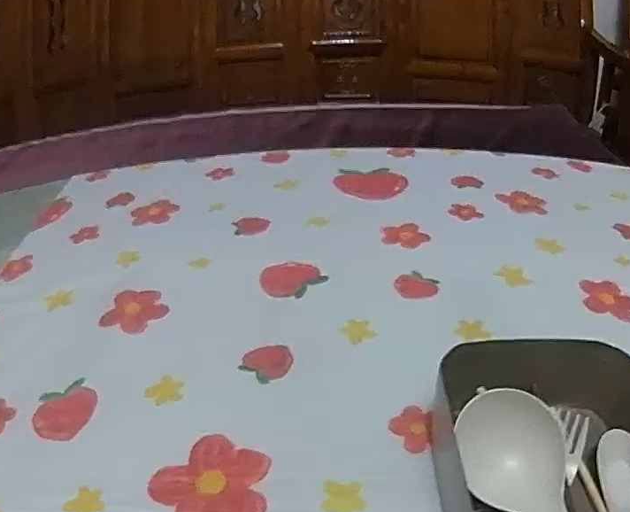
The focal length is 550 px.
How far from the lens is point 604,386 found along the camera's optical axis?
0.29m

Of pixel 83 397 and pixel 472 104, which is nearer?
pixel 83 397

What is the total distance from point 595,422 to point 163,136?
102.6 centimetres

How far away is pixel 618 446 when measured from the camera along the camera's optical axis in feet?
0.84

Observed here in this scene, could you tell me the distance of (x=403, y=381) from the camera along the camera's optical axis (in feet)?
1.10

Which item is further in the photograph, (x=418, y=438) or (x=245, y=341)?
(x=245, y=341)

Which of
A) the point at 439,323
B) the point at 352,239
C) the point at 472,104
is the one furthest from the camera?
the point at 472,104

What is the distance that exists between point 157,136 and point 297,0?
1.492ft

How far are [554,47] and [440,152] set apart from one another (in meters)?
0.78

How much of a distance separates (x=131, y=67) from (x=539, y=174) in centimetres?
102.1

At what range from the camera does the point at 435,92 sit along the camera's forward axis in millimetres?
1243

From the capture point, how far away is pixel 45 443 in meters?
0.30

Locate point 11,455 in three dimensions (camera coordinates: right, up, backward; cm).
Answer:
(-20.2, -11.5, -29.8)

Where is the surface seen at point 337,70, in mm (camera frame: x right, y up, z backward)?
(45, 444, -1238)

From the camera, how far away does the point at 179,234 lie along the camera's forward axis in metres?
0.51

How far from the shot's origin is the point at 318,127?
109.4 cm

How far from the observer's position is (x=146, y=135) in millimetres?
1140

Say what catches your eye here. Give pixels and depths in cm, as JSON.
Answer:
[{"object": "steel tray", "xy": [545, 356], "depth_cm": 28.7}, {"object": "cream ladle", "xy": [510, 449], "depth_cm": 23.0}]
